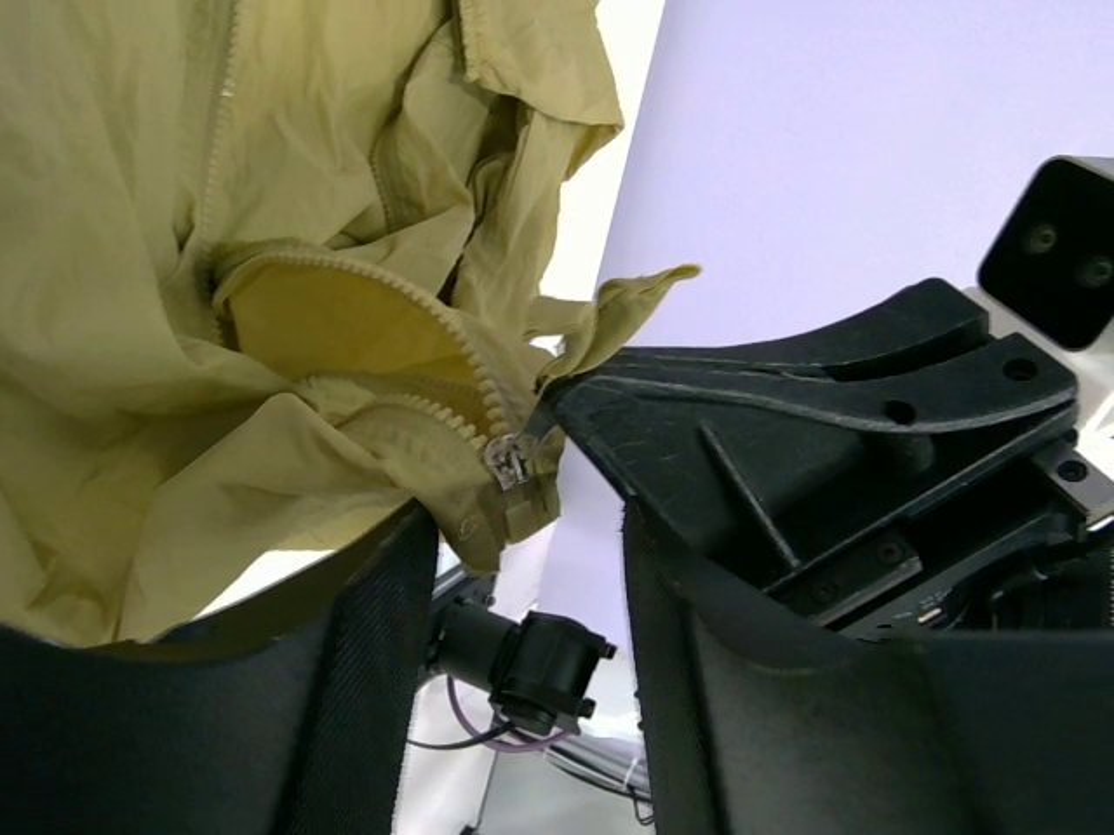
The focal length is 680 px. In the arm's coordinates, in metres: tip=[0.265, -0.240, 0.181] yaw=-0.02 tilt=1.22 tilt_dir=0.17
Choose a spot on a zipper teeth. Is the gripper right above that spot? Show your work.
Zipper teeth: at (496, 400)
Where the gripper would land: (527, 502)
Error right in the picture ≈ 0.013 m (measured parallel to the ground, though from here the point appears left of the landing spot)
Error up in the picture ≈ 0.016 m
Picture right, in the arm's axes = (cos(yaw), sin(yaw)) = (cos(-0.02), sin(-0.02)) = (1.000, -0.020)
Picture up, in the arm's axes = (-sin(yaw), cos(yaw)) = (0.020, 1.000)
Move = error right × picture right + error up × picture up = 0.013 × (1.000, -0.020) + 0.016 × (0.020, 1.000) = (0.013, 0.016) m
Goal = tip + move = (0.265, -0.240) + (0.013, 0.016) = (0.278, -0.224) m
Length of the move = √(0.013² + 0.016²) = 0.021 m
Lined up (within 0.02 m)? 0.021 ≥ 0.02, so no
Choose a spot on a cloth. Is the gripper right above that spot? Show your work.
Cloth: at (281, 207)
Where the gripper would land: (527, 502)
Error right in the picture ≈ 0.099 m (measured parallel to the ground, though from here the point appears left of the landing spot)
Error up in the picture ≈ 0.007 m
Picture right, in the arm's axes = (cos(yaw), sin(yaw)) = (cos(-0.02), sin(-0.02)) = (1.000, -0.020)
Picture up, in the arm's axes = (-sin(yaw), cos(yaw)) = (0.020, 1.000)
Move = error right × picture right + error up × picture up = 0.099 × (1.000, -0.020) + 0.007 × (0.020, 1.000) = (0.099, 0.005) m
Goal = tip + move = (0.265, -0.240) + (0.099, 0.005) = (0.364, -0.235) m
Length of the move = √(0.099² + 0.005²) = 0.099 m
Lined up (within 0.02 m)? 0.099 ≥ 0.02, so no
